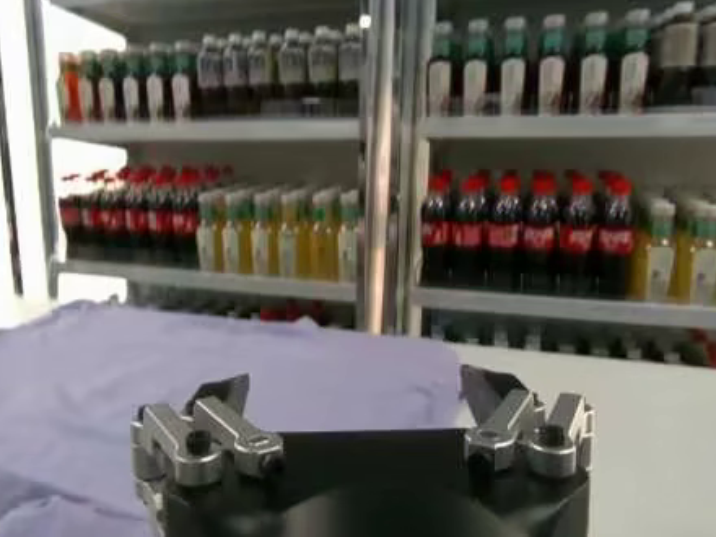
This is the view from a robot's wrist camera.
what is distance of pixel (x=689, y=370) to the camera
[cm] Answer: Approx. 55.3cm.
At what distance from the camera does pixel (x=456, y=279) appear? [cm] Answer: Approx. 108.0cm.
Depth to pixel (x=441, y=205), please. [cm] Answer: Approx. 106.6cm.
which is deeper pixel (x=703, y=261) or pixel (x=176, y=78) Answer: Pixel (x=176, y=78).
From where the camera is, is pixel (x=713, y=62) the more distant one compared to pixel (x=630, y=448)? Reply YES or NO. Answer: YES.
Tell me the distance between pixel (x=630, y=448) and pixel (x=441, y=205). [cm] Answer: Approx. 69.9cm.
Straight-line distance, pixel (x=176, y=78) to pixel (x=703, y=261)? [cm] Answer: Approx. 114.7cm.
I want to know how far pixel (x=689, y=370) is from pixel (x=456, y=279). [cm] Answer: Approx. 55.2cm.
